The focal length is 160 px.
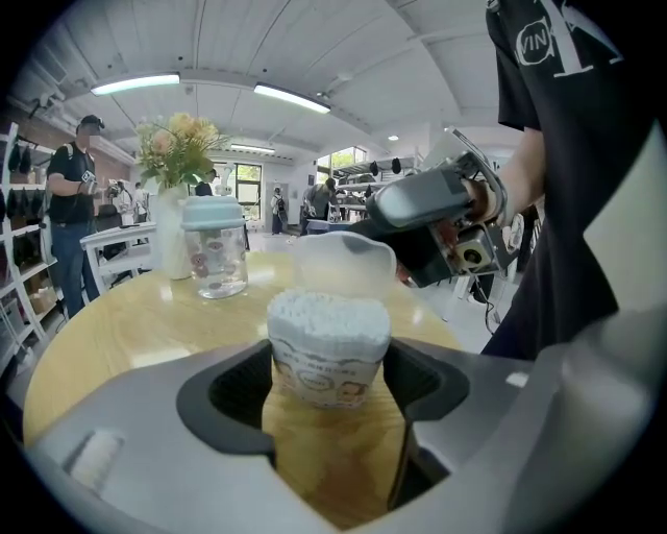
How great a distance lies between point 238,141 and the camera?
332.5 centimetres

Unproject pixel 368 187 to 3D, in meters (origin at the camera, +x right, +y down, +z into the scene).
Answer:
(0.757, -1.471, 2.756)

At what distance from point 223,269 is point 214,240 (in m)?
0.046

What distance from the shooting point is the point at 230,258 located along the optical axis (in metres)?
0.213

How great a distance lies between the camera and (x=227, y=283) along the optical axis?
0.714 ft

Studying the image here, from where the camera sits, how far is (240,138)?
3036mm

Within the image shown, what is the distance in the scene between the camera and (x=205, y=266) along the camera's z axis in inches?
7.48

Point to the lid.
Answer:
(344, 262)

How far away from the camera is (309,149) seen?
4.092 meters

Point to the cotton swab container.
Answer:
(327, 355)

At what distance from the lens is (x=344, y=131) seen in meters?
3.135

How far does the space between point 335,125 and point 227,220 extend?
415.7 cm

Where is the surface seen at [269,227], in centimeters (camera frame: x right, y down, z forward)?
(-221.1, -135.9, 555.3)

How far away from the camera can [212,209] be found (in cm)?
17.4

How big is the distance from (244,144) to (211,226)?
5.351 metres

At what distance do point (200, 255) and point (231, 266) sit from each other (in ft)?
0.161
